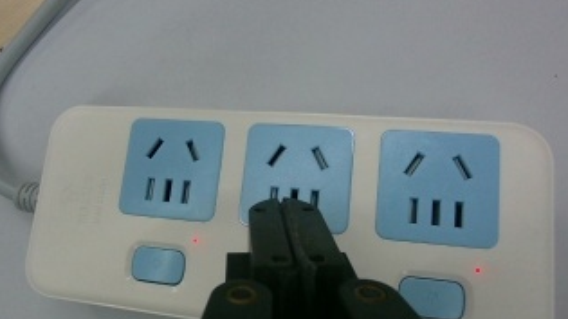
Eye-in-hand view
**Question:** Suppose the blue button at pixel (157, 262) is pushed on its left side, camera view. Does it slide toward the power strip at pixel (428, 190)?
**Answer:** Yes.

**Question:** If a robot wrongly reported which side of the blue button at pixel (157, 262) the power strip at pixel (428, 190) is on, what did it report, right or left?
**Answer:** Left.

